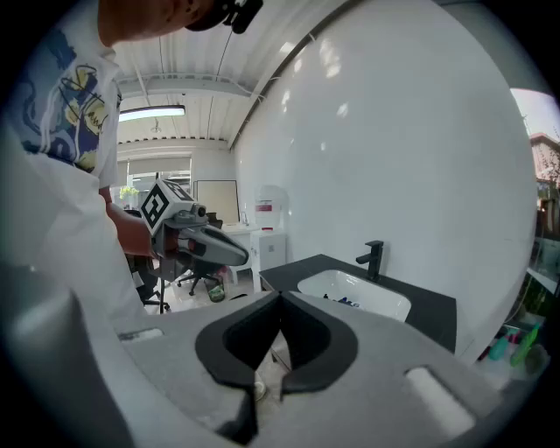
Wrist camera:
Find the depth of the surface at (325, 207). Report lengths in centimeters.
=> 85.1
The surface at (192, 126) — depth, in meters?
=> 2.120
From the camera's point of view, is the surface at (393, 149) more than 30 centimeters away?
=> yes
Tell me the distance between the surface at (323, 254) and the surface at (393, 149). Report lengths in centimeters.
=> 75.5
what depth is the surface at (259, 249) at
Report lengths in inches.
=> 46.3
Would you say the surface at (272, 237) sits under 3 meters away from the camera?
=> yes
